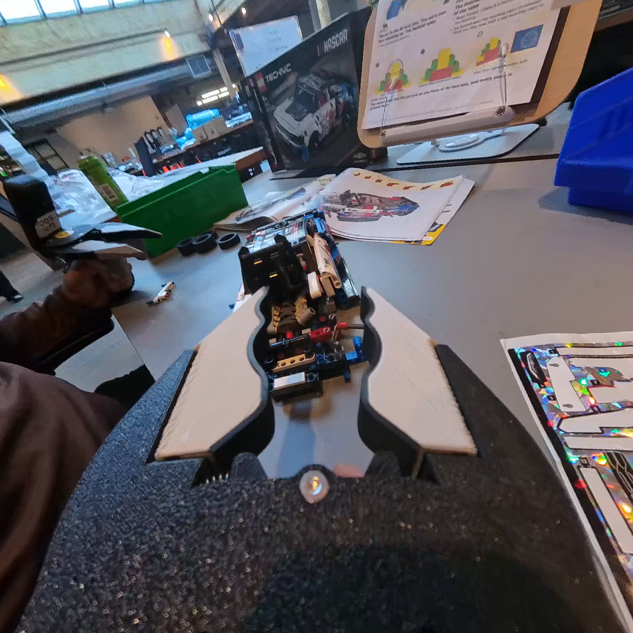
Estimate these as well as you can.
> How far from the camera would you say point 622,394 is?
14.9 cm
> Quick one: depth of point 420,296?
25.9 cm
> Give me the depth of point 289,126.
77.6 cm
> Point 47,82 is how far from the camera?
493.3 cm
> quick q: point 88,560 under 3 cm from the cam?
no
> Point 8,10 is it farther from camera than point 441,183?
yes
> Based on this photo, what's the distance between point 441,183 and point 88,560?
53.0 cm
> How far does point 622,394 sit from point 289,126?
90.4 cm
